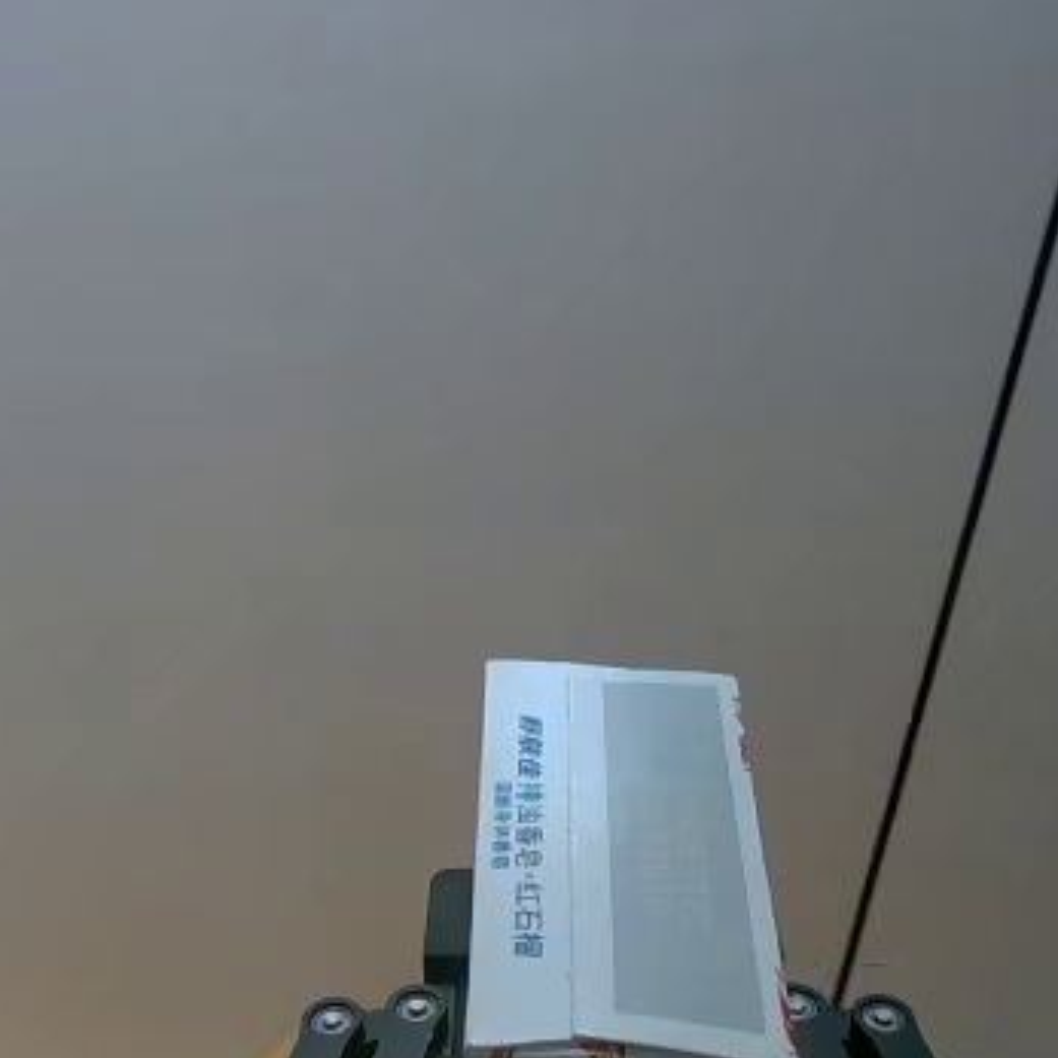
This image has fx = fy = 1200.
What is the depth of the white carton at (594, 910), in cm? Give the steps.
Physical size ≈ 3.5 cm
Edge pixels: (473, 915), (768, 905)
Apparent size = √((768 - 473)² + (915 - 905)²) = 295 px
Distance from the camera = focal length · physical size / apparent size = 1200 · 3.5 / 295 = 14.2 cm
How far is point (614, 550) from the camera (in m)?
0.380
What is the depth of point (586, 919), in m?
0.142
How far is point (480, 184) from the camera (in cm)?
35.3
